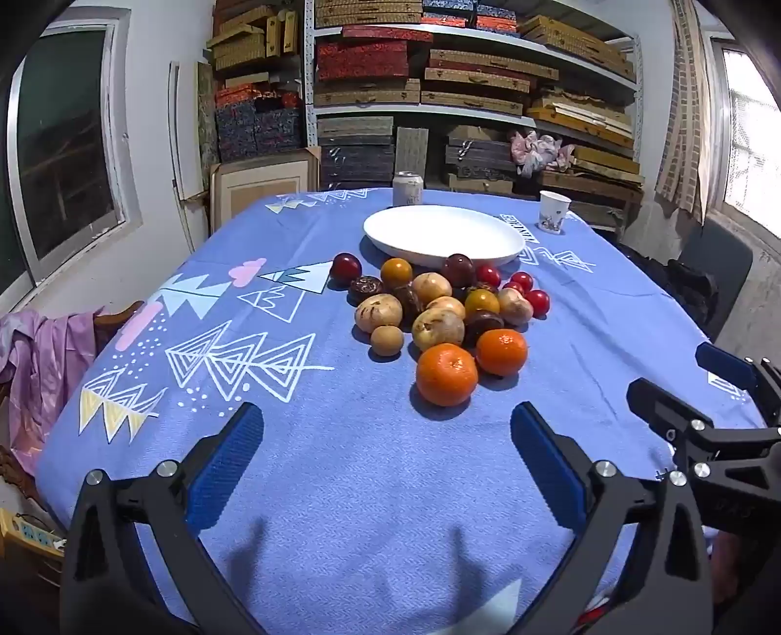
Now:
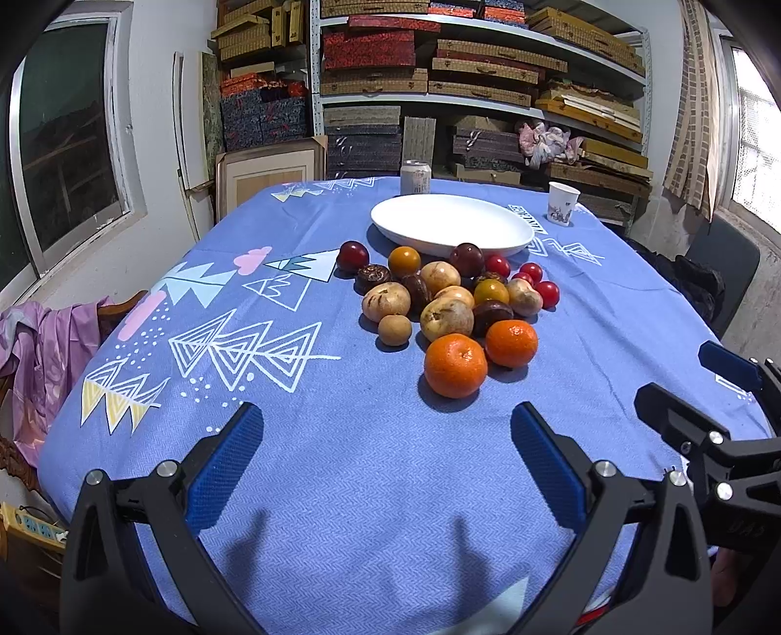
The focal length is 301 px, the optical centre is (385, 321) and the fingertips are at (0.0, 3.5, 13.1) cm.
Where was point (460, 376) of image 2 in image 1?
[451, 385]
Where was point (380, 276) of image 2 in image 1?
[373, 287]
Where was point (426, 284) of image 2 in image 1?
[418, 295]
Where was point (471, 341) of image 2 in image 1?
[462, 350]
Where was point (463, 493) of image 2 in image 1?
[456, 498]
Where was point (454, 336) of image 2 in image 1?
[445, 346]
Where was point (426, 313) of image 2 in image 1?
[417, 324]
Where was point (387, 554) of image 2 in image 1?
[382, 557]
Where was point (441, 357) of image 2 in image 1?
[433, 367]
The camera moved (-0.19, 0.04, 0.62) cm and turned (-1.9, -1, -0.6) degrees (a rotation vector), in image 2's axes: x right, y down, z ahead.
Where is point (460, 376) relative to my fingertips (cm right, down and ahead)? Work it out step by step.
In image 1: (451, 385)
Lens distortion: small
Corrected for the turn = (451, 385) rotated by (1.9, 1, 0.6) degrees = (455, 376)
Shift in x = 455 − 460 = -5 px, too small to triangulate
Depth ≈ 19.9 cm
Right of the camera ≈ 5.2 cm
Down from the camera ≈ 3.8 cm
Offset = (right, down, depth) − fingertips = (5.2, 3.8, 19.9) − (0.0, 3.5, 13.1) = (5.2, 0.3, 6.8) cm
Between the fingers? no
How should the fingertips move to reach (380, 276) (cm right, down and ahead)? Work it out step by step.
In image 1: (373, 287)
Lens distortion: small
Corrected for the turn = (373, 287) rotated by (1.9, 1, 0.6) degrees = (379, 277)
Shift in x = 379 − 380 = -1 px, too small to triangulate
Depth ≈ 32.4 cm
Right of the camera = (x − centre x) × depth / focal length = (380 − 385) × 32.4 / 301 = -0.5 cm
Down from the camera = (y − centre y) × depth / focal length = (276 − 321) × 32.4 / 301 = -4.8 cm
Offset = (right, down, depth) − fingertips = (-0.5, -4.8, 32.4) − (0.0, 3.5, 13.1) = (-0.5, -8.3, 19.3) cm
Between the fingers? no
